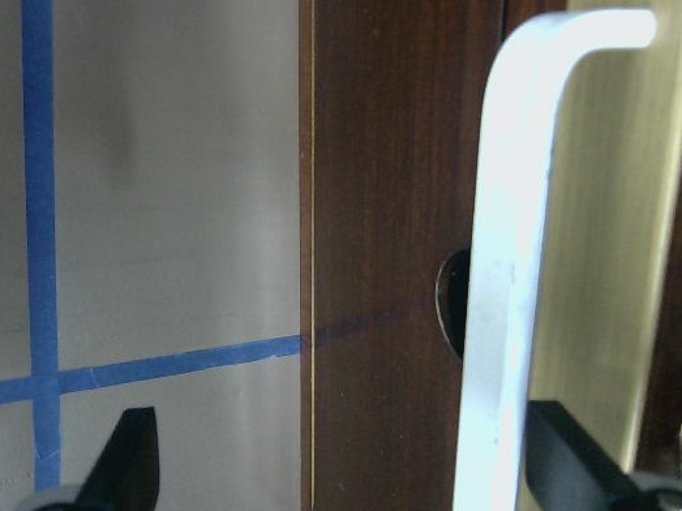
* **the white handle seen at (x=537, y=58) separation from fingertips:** 10 centimeters
